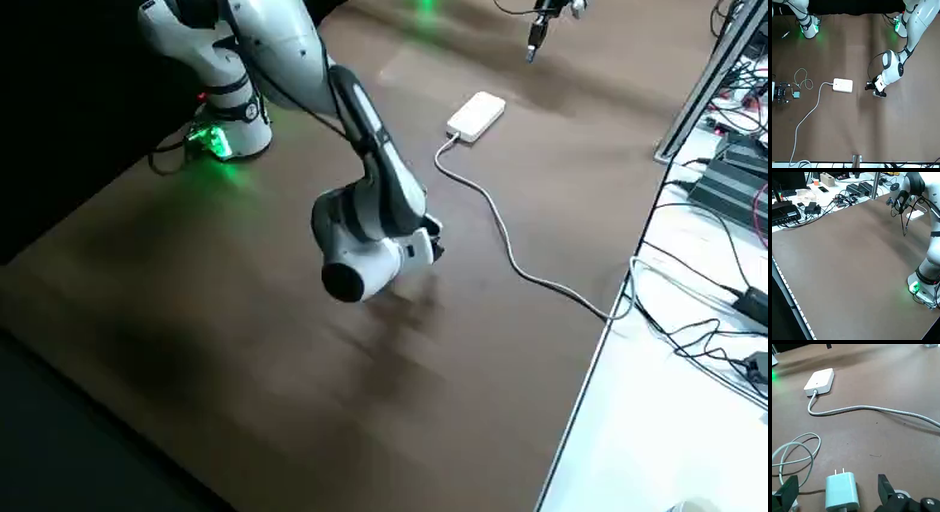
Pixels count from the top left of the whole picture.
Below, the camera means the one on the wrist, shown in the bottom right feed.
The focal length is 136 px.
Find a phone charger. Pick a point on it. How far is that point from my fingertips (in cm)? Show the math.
Where the fingertips would meet: pixel (839, 476), depth: about 15.6 cm
Phone charger: pixel (842, 492), depth: about 17.5 cm
Ahead = object depth - fingertip depth = 17.5 - 15.6 = 1.9 cm
Right of the fingertips: about 0.3 cm
Down from the fingertips: about 2.8 cm
Straight-line distance = sqrt(ahead^2 + right^2 + down^2) = sqrt(1.9^2 + 0.3^2 + 2.8^2) = 3.4 cm
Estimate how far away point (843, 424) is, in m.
0.317
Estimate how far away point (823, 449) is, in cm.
27.5
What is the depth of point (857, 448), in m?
0.256
